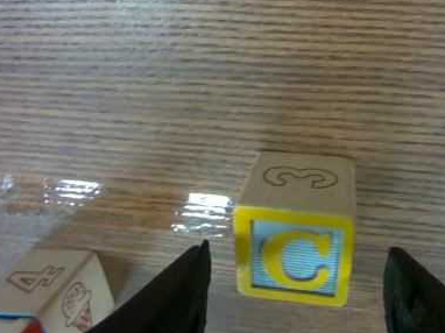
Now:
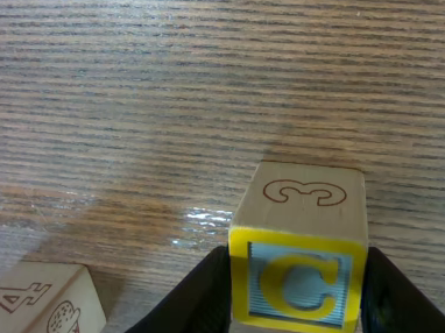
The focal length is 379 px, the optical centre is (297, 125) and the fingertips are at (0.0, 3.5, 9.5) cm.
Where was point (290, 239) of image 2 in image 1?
[288, 216]
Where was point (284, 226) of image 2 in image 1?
[283, 206]
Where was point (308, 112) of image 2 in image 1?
[301, 103]
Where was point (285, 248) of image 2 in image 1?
[284, 225]
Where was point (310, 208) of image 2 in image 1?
[305, 191]
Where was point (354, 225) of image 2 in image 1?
[344, 204]
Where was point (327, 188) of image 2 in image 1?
[320, 173]
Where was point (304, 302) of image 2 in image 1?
[301, 274]
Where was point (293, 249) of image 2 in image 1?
[291, 225]
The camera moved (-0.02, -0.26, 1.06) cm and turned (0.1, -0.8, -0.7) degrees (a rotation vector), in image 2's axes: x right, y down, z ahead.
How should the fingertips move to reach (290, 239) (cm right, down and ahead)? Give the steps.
Match in image 1: (288, 216)
Lens distortion: small
Corrected for the turn = (288, 216) rotated by (-0.1, 0.8, 0.7) degrees = (292, 217)
Disparity in y = 217 − 239 = -22 px
Pixels from centre = 217 − 125 = 92 px
Depth = (focal length × move down − pixels from centre × move ahead) ÷ disparity = (379 × (-0.26) − 92 × 1.06) ÷ (-22) = (-98.54 − 97.52) ÷ (-22) = -196.06 ÷ (-22) = 8.9 cm
Right of the camera = (x − centre x) × depth ÷ focal length = (290 − 297) × 8.9 ÷ 379 = -0.2 cm
Down from the camera = (y − centre y) × depth ÷ focal length = (239 − 125) × 8.9 ÷ 379 = 2.7 cm
Offset = (right, down, depth) − fingertips = (-0.2, 2.7, 8.9) − (0.0, 3.5, 9.5) = (-0.2, -0.8, -0.6) cm
Is that point where the fingertips would close? yes
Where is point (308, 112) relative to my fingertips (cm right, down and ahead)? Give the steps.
Match in image 1: (301, 103)
Lens distortion: small
Corrected for the turn = (301, 103) rotated by (-0.1, 0.8, 0.7) degrees = (307, 104)
Disparity in y = 104 − 112 = -8 px, too small to triangulate
Depth ≈ 10.0 cm
Right of the camera = (x − centre x) × depth ÷ focal length = (308 − 297) × 10.0 ÷ 379 = 0.3 cm
Down from the camera = (y − centre y) × depth ÷ focal length = (112 − 125) × 10.0 ÷ 379 = -0.3 cm
Offset = (right, down, depth) − fingertips = (0.3, -0.3, 10.0) − (0.0, 3.5, 9.5) = (0.3, -3.8, 0.5) cm
Is that point where the fingertips would close? no
